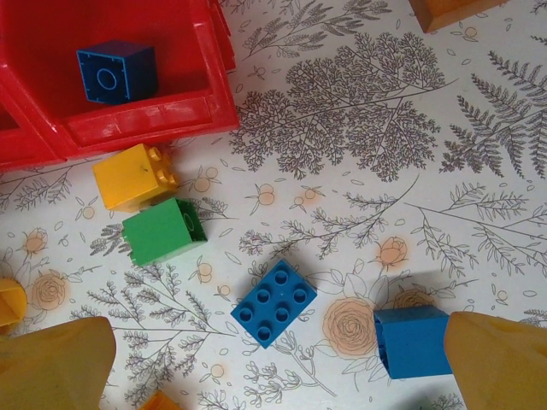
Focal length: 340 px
> Scanning the photo from right to left, which object comes up first: the yellow lego at [135, 178] or the blue plastic cube brick at [282, 295]?
The blue plastic cube brick.
> If you cut the photo in half but wanted to keep the blue lego at [411, 332], which half would you keep, left or right?
Right.
> If the camera had to face the green lego at [167, 230] squarely, which way would it rotate, right or left?
Left.
> Turning the picture a quarter turn clockwise, is the blue plastic cube brick at [282, 295] then above or below the blue lego at [411, 332]?
Above.
> I want a half-size crop that excludes the part of the red tray at [63, 125]. Which half do I discard, left or right?
Left.
